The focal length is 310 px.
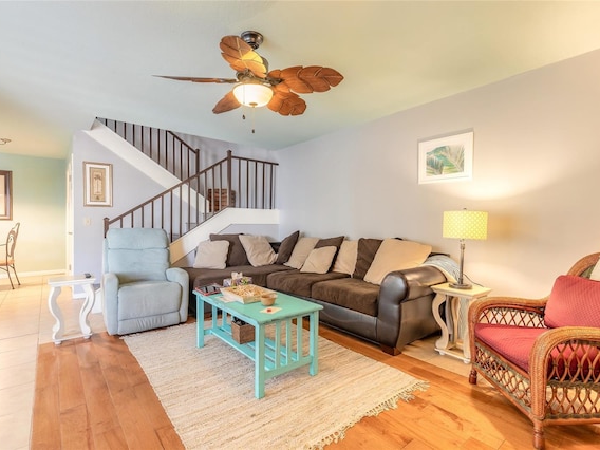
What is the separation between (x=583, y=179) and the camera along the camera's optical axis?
2357mm

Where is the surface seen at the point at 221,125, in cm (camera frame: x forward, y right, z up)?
(416, -106, 135)

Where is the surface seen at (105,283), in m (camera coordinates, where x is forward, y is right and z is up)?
(3.03, -1.90, -0.57)

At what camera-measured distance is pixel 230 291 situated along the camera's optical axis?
106 inches

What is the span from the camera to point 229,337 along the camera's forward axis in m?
2.59

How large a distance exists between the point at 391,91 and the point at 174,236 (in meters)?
3.98

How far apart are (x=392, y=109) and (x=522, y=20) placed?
1650 millimetres

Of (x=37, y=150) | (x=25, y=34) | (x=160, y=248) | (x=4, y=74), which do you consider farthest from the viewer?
(x=37, y=150)

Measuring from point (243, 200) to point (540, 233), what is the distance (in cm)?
512

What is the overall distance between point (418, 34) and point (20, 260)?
25.5 feet

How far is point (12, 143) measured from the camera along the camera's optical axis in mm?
5241

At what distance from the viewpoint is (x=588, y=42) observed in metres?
2.16

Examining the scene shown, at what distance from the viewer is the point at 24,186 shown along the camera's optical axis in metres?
6.17

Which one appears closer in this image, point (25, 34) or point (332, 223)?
point (25, 34)

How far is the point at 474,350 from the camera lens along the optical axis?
6.94ft

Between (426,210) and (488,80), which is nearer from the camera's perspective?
(488,80)

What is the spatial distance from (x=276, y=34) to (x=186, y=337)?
108 inches

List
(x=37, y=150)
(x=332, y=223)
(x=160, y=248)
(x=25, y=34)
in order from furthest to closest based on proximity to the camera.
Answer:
(x=37, y=150) > (x=332, y=223) > (x=160, y=248) > (x=25, y=34)

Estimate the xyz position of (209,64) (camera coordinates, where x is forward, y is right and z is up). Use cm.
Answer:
(252, -73, 131)

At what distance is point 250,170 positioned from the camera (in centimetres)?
631

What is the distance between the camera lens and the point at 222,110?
2.56 meters

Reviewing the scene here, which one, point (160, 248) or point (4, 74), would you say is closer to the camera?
point (4, 74)

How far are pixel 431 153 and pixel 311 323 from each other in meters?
2.28
